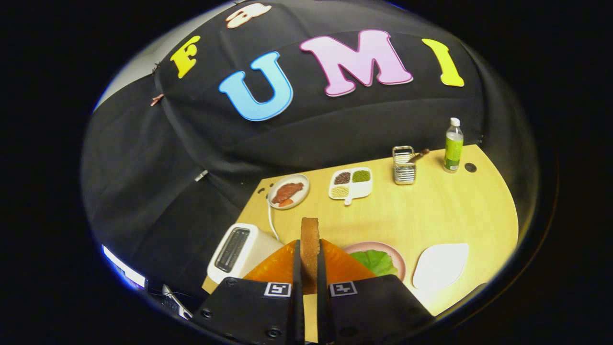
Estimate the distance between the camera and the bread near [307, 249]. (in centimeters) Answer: Estimated at 11.6cm.
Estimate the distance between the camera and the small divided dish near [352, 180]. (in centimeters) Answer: Estimated at 56.9cm.
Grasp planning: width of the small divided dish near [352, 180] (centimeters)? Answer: Something like 16.3cm.
